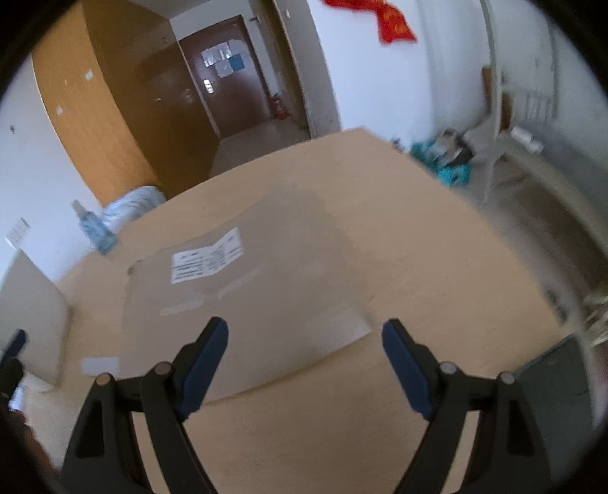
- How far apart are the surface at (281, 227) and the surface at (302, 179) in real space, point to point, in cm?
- Roughly 8.7 cm in a straight line.
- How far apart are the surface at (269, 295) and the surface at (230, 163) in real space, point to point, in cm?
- Roughly 263.8 cm in a straight line.
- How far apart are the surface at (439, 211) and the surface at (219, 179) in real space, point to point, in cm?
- Roughly 32.5 cm in a straight line.
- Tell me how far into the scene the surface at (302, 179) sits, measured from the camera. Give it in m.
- The camera is 0.276 m from the surface at (302, 179).
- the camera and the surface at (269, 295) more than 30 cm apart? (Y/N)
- N
